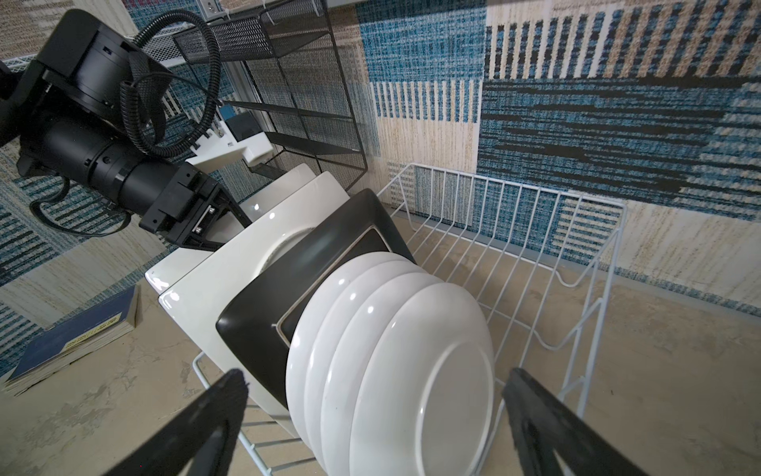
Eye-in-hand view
Distance between end-effector fingertips and the black plate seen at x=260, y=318? Reply in plain English.
Answer:
Estimated at 15.9 cm.
